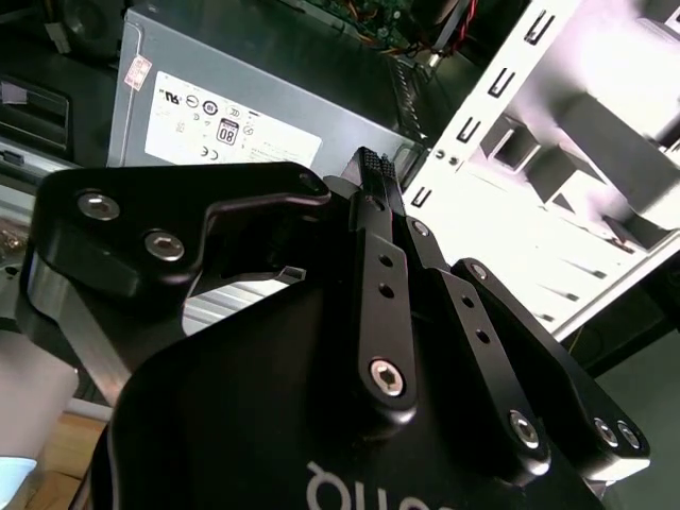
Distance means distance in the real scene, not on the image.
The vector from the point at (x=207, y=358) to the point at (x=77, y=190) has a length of four centimetres.
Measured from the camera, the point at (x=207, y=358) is seven centimetres away.
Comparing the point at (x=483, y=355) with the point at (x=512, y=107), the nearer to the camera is the point at (x=483, y=355).
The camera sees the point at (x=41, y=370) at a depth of thirty-nine centimetres.
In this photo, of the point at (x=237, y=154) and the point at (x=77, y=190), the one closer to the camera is the point at (x=77, y=190).
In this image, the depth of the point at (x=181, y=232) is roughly eight centimetres.
